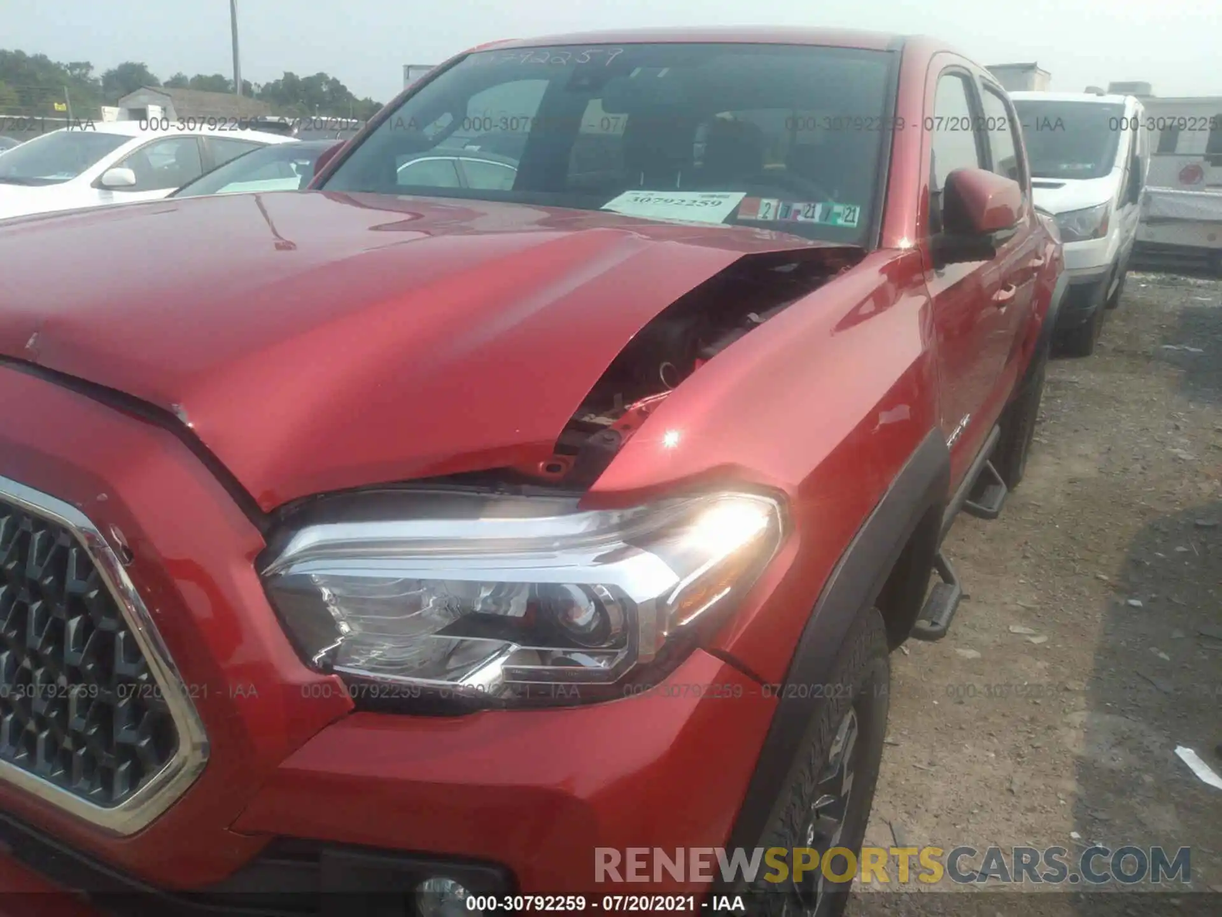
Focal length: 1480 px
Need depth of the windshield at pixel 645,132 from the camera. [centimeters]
288.8 cm

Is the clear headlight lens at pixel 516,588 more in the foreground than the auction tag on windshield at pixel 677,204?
yes

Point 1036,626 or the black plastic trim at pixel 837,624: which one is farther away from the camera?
point 1036,626

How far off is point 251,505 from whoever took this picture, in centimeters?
173.5 cm

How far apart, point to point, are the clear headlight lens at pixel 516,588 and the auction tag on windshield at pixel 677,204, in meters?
1.157 m

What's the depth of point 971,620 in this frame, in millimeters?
3581 mm

